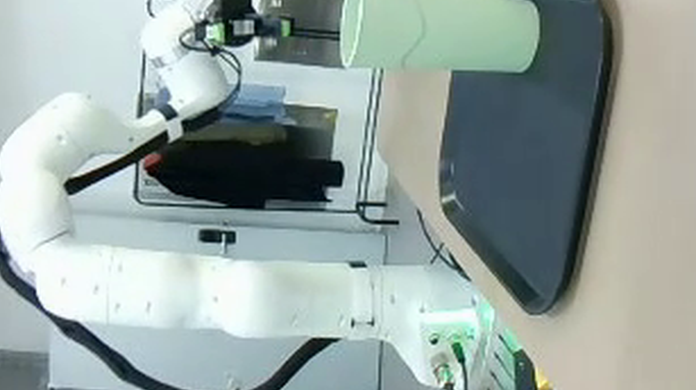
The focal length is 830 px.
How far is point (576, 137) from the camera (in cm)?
61.2
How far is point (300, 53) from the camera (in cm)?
451.2
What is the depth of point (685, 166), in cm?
48.1
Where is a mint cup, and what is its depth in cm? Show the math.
Location: (404, 21)
Edge pixels: (343, 15), (538, 21)
Apparent size = √((538 - 343)² + (21 - 15)²) = 195 px
Physical size ≈ 16.6 cm
Depth = focal length · physical size / apparent size = 830 · 16.6 / 195 = 70.7 cm
